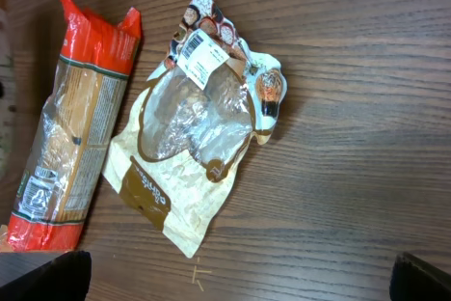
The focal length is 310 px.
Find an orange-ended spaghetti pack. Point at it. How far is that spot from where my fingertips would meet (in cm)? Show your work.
Where the fingertips would meet: at (237, 269), depth ≈ 9.5 cm
Orange-ended spaghetti pack: at (100, 44), depth ≈ 30.0 cm
Ahead = object depth - fingertip depth = 30.0 - 9.5 = 20.5 cm
Right of the fingertips ≈ -13.3 cm
Down from the fingertips ≈ -14.1 cm
Straight-line distance = √(ahead² + right² + down²) = √(20.5² + (-13.3)² + (-14.1)²) = 28.2 cm
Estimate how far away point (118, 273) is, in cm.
37.8
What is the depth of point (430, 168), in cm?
24.4
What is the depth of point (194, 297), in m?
0.339
